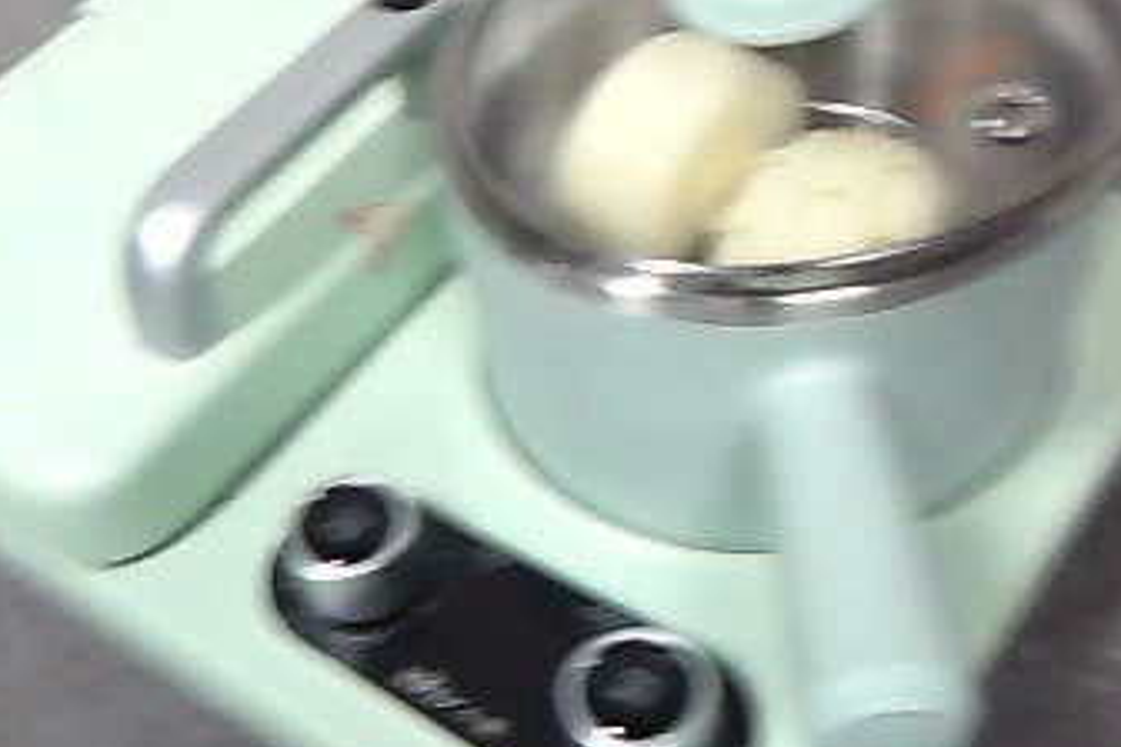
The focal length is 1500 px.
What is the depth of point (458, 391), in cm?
41.3
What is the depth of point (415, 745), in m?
0.347
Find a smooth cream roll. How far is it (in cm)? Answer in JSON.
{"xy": [665, 145], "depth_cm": 35.7}
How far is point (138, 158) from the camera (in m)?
0.443
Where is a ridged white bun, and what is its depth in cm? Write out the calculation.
Pixel: (832, 201)
Endpoints: (732, 200), (948, 187)
Span in pixels = √((948 - 732)² + (200 - 187)²) = 216 px
Physical span ≈ 4.8 cm
Depth = focal length · physical span / span in pixels = 1500 · 4.8 / 216 = 33.3 cm
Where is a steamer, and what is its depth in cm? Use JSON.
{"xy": [759, 385], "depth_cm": 31.4}
